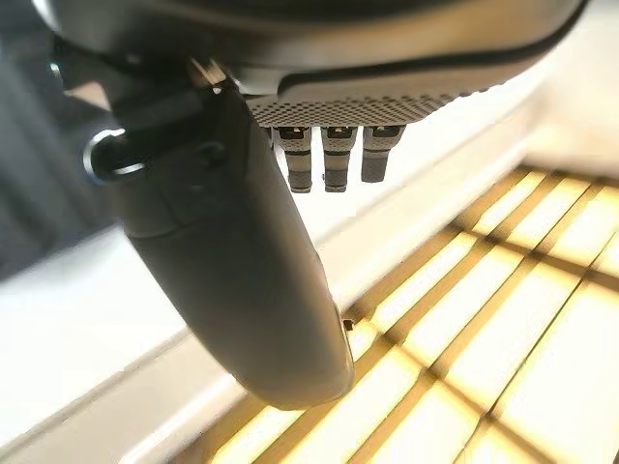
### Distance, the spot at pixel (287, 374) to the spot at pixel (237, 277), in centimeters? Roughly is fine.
about 4 centimeters

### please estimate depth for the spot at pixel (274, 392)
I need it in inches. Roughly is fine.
about 4 inches

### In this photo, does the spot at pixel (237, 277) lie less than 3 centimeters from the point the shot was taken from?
nope

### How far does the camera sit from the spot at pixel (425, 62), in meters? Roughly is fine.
about 0.05 meters

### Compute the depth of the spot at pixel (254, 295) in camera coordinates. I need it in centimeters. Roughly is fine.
about 7 centimeters

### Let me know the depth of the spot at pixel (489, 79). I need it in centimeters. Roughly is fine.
about 5 centimeters

